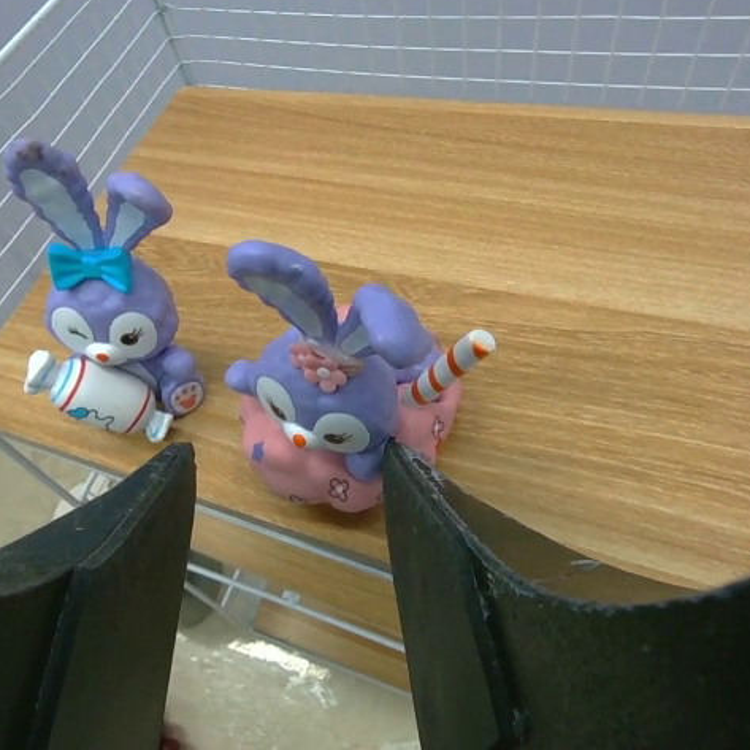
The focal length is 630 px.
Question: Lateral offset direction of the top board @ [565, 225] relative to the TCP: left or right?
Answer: Right.

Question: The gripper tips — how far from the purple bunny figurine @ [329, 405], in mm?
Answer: 21 mm.

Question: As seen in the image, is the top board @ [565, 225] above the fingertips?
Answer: Yes.

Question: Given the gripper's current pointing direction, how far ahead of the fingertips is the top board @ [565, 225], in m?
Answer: 0.091 m.

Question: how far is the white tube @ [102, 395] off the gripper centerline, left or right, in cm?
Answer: Left by 5.2 cm.

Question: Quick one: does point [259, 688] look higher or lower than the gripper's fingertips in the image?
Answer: Lower.

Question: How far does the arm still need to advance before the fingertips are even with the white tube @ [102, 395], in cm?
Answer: 2.7 cm.

